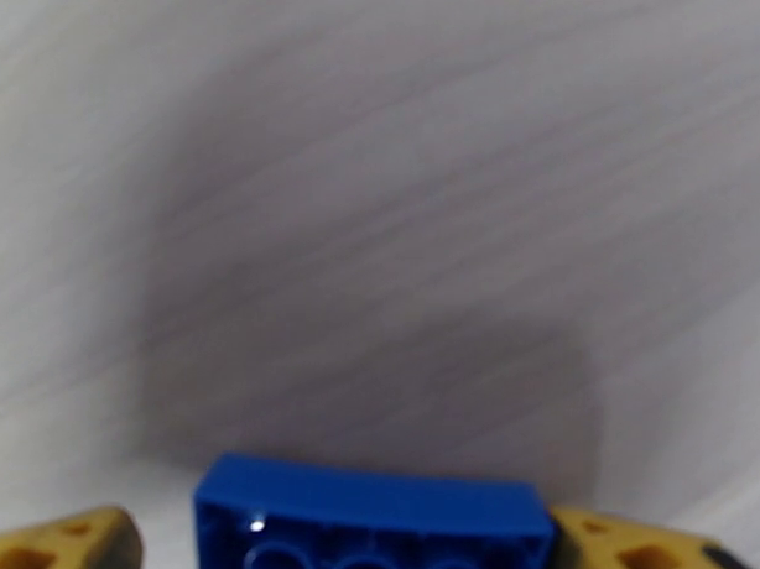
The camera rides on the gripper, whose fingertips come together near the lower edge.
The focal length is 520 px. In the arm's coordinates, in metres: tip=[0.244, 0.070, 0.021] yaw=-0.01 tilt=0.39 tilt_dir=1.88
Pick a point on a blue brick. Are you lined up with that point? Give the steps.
Blue brick: pixel (350, 557)
Where the gripper would land: (352, 541)
Gap right in the picture ≈ 0.001 m
Gap up in the picture ≈ 0.003 m
Picture right, in the arm's axes = (cos(yaw), sin(yaw)) = (cos(-0.01), sin(-0.01)) = (1.000, -0.010)
Picture up, in the arm's axes = (-sin(yaw), cos(yaw)) = (0.010, 1.000)
Move = gap right × picture right + gap up × picture up = 0.001 × (1.000, -0.010) + 0.003 × (0.010, 1.000) = (0.001, 0.003) m
Goal = tip + move = (0.244, 0.070) + (0.001, 0.003) = (0.245, 0.073) m
Length of the move = √(0.001² + 0.003²) = 0.003 m
Lined up (within 0.02 m)? 0.003 < 0.02, so yes
